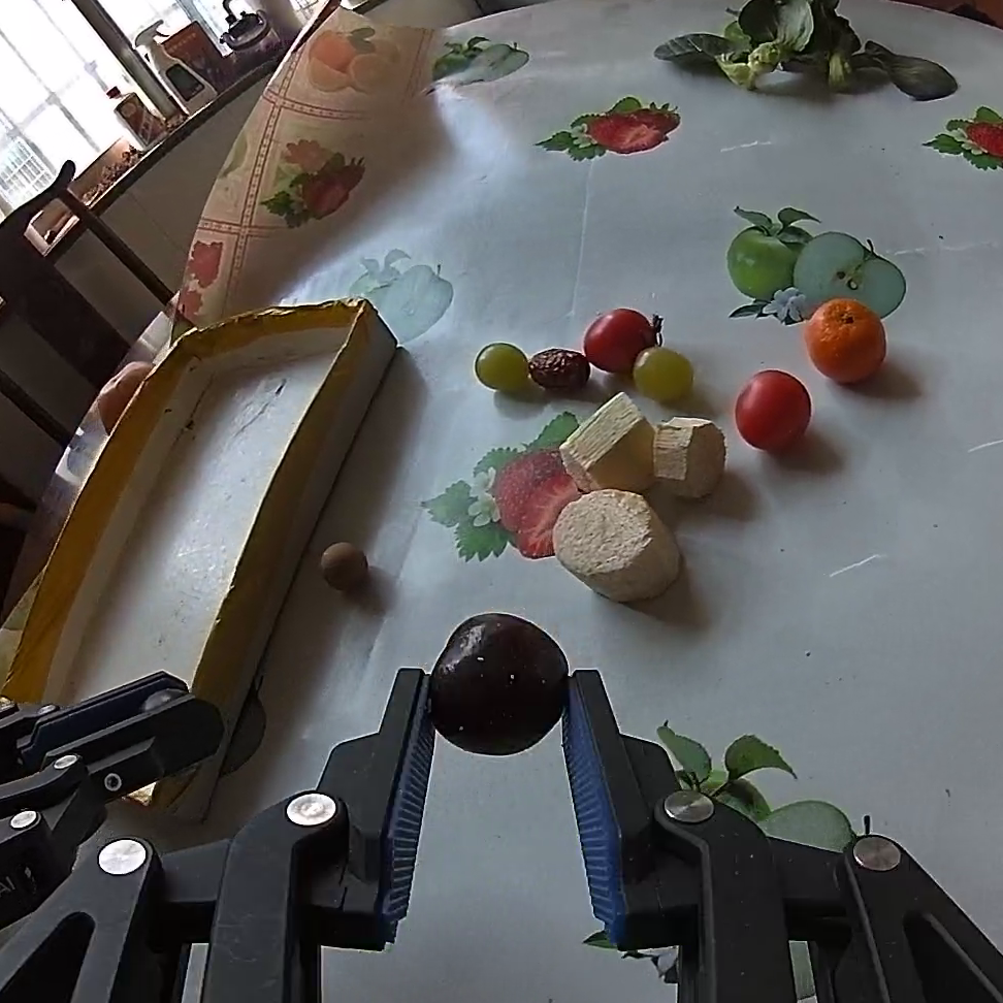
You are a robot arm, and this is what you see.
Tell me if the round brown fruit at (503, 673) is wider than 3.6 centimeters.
no
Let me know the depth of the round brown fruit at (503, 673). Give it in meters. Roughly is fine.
0.11 meters
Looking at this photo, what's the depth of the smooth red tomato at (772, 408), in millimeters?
219 millimeters
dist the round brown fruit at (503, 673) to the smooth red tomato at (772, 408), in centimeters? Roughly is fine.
16 centimeters
